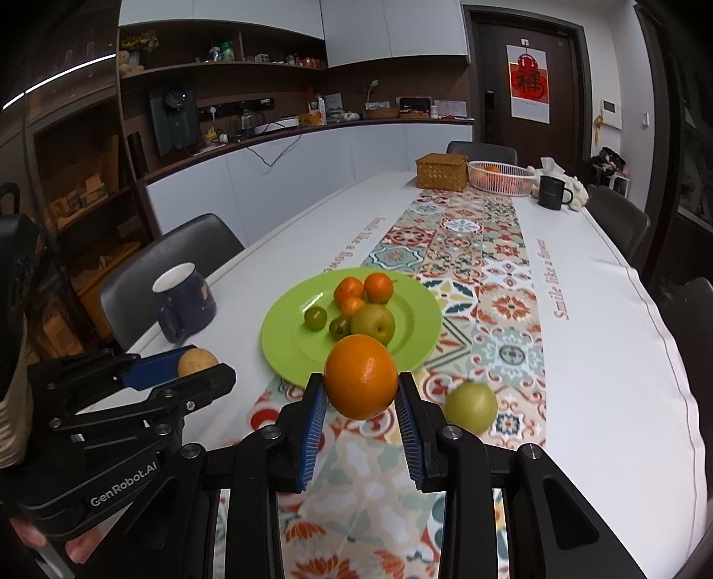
How much more remote from the camera is pixel <347, 350> than pixel <436, 475> in inches? Roughly is fine. Number only.
2

How much more remote from the camera is pixel <481, 101> than pixel <536, 208> in inches? Roughly is fine. Number only.
34

How much more remote from the camera is pixel <321, 148> than pixel <361, 245> in inches? Roughly is fine. Number only.
38

Work out how far pixel <496, 259> is from the camera's viewpoint. Answer in inches. Roughly is fine. Number only.
18

Taking depth into account, what's the distance between pixel <481, 101> and pixel <361, 245> in inches? Roughly is fine. Number only.
79

Work out how far pixel <436, 475> is from pixel <536, 208>. Answer in inches. Roughly is fine. Number only.
34

